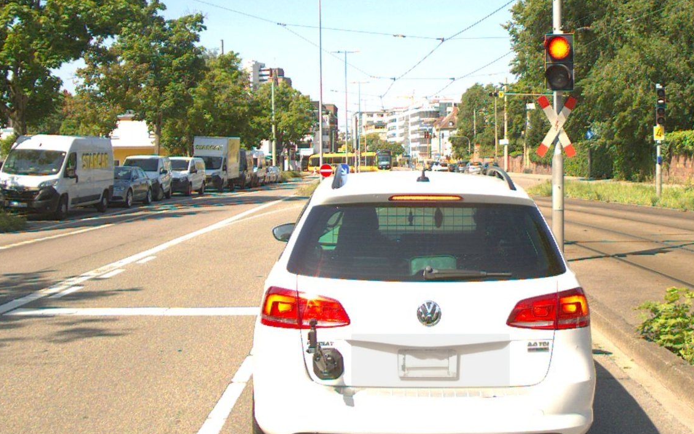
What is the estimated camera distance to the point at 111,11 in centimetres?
3283

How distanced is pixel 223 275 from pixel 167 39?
1725 inches

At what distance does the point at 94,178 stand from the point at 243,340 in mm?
26130

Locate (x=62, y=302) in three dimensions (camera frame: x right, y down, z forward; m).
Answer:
(-3.12, 0.89, 11.19)

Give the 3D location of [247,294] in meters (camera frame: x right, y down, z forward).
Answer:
(-1.15, 0.85, 11.66)

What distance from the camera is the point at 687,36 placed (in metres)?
50.5

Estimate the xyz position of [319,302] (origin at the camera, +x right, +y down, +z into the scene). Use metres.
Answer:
(-0.14, 0.42, 5.16)

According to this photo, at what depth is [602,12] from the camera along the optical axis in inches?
2145

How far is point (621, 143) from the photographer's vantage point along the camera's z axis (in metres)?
54.3

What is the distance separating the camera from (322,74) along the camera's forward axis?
1921 inches

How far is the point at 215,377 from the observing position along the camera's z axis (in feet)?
23.5

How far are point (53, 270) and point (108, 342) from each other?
6.56m

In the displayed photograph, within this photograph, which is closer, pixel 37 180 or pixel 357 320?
pixel 357 320

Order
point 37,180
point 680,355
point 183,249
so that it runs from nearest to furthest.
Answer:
point 680,355 < point 183,249 < point 37,180

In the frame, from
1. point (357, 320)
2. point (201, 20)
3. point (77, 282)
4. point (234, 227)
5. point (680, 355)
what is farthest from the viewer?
point (201, 20)

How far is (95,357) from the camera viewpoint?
7.93 metres

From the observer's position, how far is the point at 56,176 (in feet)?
100

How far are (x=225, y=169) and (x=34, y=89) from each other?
84.0 ft

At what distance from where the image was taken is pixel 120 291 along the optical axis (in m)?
11.9

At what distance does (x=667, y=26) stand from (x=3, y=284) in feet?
147

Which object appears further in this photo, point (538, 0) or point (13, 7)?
point (538, 0)

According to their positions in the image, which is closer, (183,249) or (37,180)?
(183,249)

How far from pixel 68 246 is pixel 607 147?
42.8 metres
